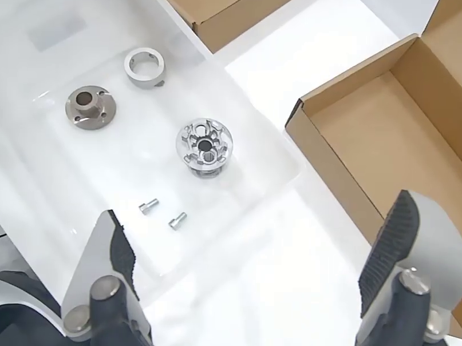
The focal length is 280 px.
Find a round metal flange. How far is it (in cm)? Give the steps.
Position in the image: (89, 106)
Opposite edges: (90, 86), (90, 129)
Apparent span = 129 - 86 = 43 px
Real span ≈ 5.0 cm
Depth = focal length × real span / apparent span = 280 × 5.0 / 43 = 32.6 cm
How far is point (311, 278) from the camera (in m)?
0.325
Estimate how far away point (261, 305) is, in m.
0.310
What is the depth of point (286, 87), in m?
0.381
